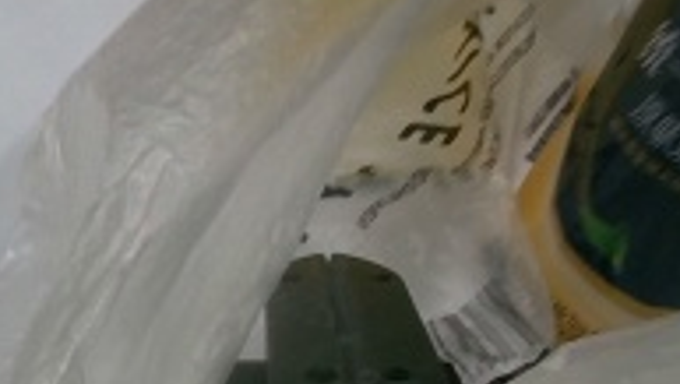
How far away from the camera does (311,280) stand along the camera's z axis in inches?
4.28

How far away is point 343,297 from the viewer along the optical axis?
0.10 m

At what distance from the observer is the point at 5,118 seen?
0.22 m

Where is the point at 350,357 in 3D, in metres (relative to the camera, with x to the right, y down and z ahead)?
(0.001, 0.019, 0.086)

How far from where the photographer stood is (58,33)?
247 millimetres

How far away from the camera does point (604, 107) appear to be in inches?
6.49

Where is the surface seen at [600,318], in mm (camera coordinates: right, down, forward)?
(61, 30, 185)

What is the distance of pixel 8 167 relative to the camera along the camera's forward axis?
212mm

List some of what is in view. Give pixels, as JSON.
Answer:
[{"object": "bag", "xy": [89, 287]}]

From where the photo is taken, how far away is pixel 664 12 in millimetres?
147

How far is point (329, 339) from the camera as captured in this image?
89 millimetres
